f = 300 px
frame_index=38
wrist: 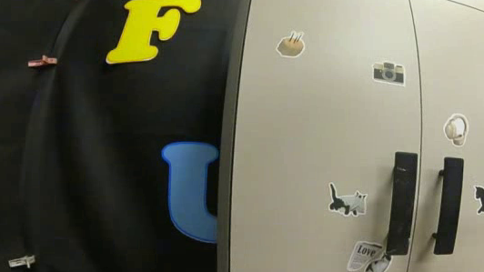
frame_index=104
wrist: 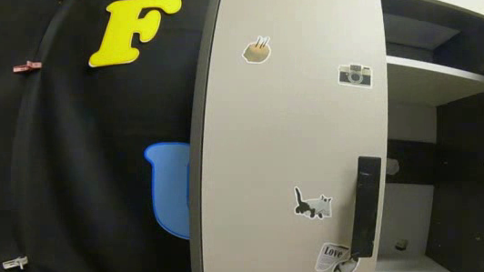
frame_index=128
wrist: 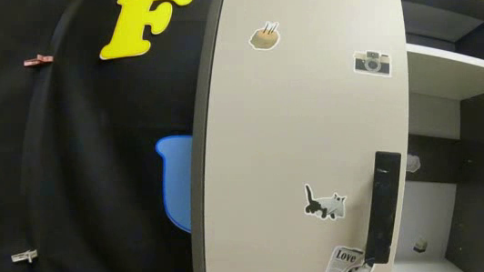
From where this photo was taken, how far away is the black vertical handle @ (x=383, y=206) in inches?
11.4 inches
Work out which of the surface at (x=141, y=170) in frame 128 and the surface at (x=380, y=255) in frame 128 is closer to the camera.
The surface at (x=380, y=255) in frame 128
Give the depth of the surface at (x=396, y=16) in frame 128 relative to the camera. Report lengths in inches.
13.6 inches
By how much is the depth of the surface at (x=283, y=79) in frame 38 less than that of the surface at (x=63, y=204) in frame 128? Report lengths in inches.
16.2 inches
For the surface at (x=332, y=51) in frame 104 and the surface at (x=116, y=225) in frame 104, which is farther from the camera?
The surface at (x=116, y=225) in frame 104
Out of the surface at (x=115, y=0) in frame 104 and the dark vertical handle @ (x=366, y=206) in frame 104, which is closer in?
The dark vertical handle @ (x=366, y=206) in frame 104
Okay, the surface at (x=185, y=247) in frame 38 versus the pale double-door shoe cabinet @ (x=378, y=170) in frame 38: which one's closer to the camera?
The pale double-door shoe cabinet @ (x=378, y=170) in frame 38
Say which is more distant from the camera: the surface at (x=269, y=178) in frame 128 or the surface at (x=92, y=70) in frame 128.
The surface at (x=92, y=70) in frame 128
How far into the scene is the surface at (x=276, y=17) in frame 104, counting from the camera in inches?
16.6 inches
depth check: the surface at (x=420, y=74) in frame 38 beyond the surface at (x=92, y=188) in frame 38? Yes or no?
No
